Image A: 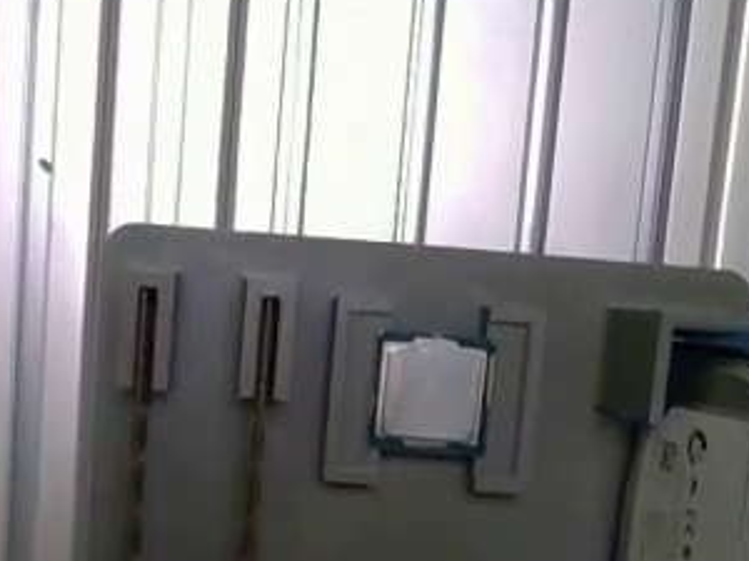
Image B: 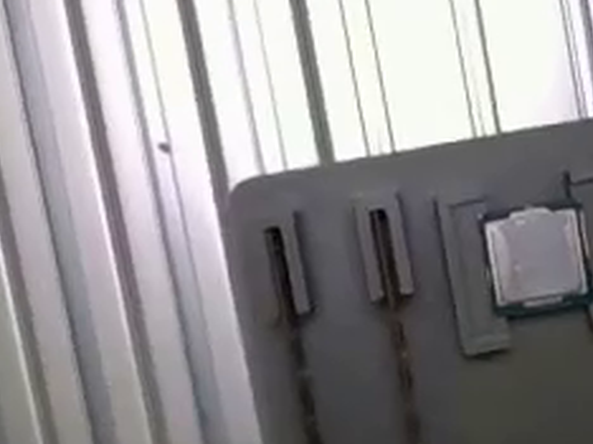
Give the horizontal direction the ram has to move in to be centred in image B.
Left
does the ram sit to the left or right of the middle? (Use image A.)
Left
